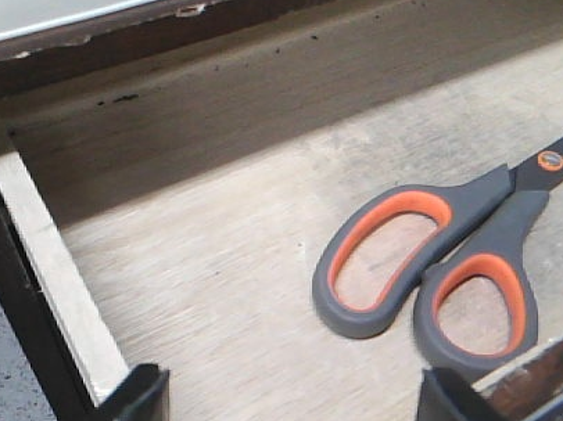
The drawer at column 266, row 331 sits 23.7 cm from the camera.
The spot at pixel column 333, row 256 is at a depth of 24.7 cm.
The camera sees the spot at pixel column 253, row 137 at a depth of 30.6 cm.
